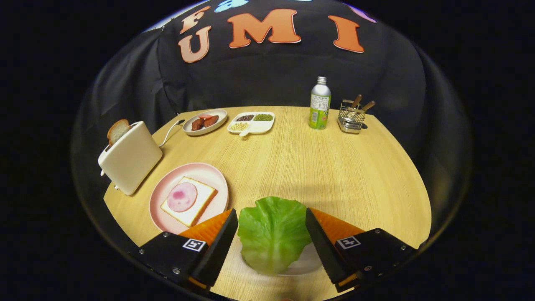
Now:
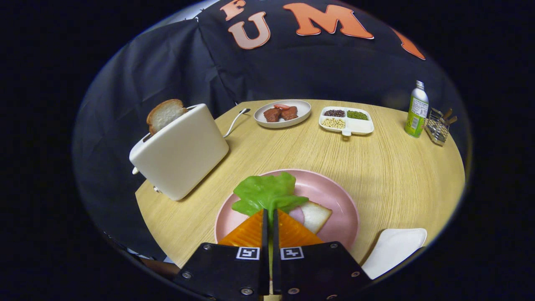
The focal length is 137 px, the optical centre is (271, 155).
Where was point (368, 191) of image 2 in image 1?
[250, 176]
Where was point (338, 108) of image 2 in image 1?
[251, 113]
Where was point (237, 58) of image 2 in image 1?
[181, 70]
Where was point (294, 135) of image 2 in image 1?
[208, 139]
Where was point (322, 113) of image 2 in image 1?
[234, 120]
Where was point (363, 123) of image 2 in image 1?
[264, 123]
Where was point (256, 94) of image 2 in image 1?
[195, 104]
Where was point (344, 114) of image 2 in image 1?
[252, 118]
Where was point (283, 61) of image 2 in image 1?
[215, 73]
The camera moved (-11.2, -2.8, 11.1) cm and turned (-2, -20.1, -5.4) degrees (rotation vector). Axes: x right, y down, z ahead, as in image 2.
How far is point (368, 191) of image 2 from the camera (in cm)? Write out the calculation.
Match in image 1: (250, 176)
Lens distortion: too large to triangulate
Depth: about 18.4 cm
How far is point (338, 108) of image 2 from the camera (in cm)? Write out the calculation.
Match in image 1: (251, 113)
Lens distortion: too large to triangulate
Depth: about 41.0 cm
